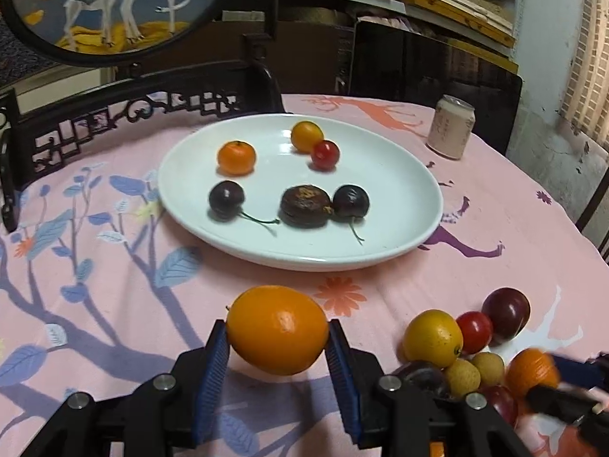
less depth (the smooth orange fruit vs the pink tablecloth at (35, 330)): The smooth orange fruit
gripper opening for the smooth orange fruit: 0.039 metres
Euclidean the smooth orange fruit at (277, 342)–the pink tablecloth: 0.178 metres
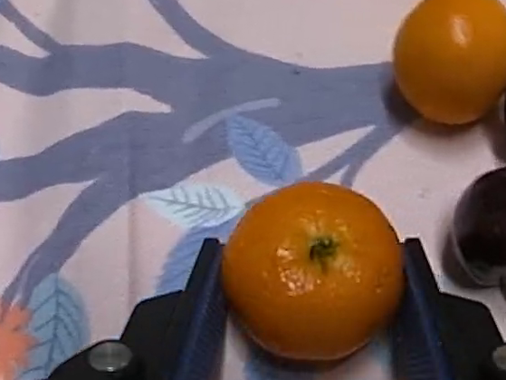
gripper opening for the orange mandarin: 0.037 metres
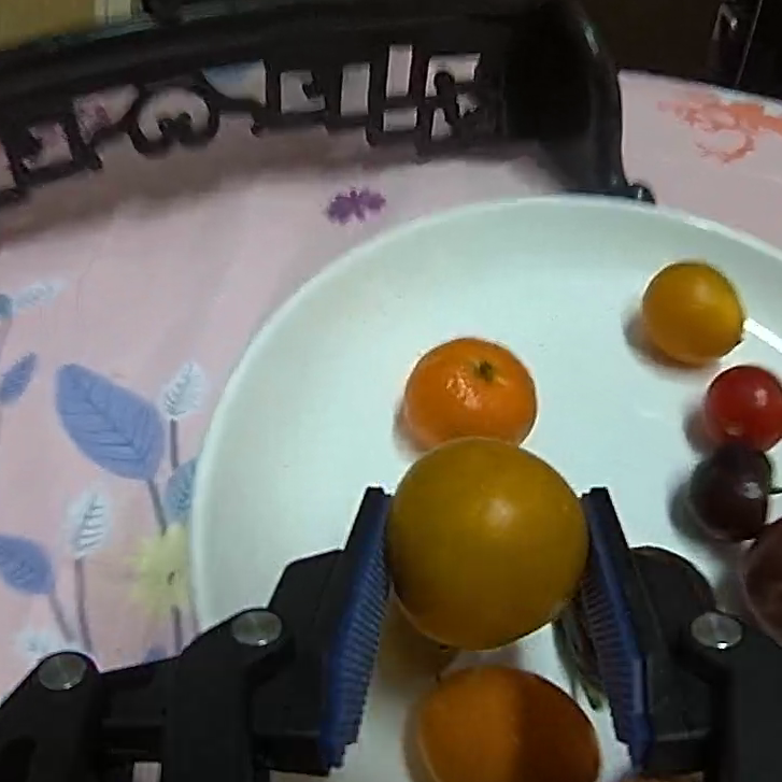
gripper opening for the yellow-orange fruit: 0.035 metres
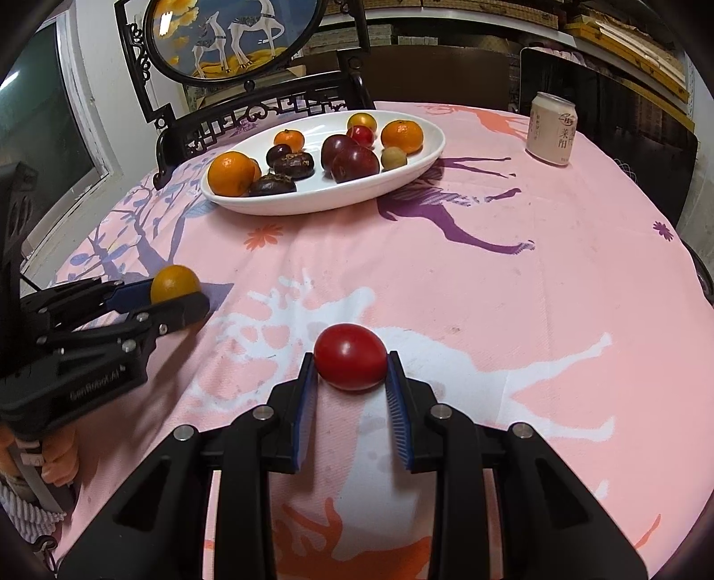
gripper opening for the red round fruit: 0.032 metres
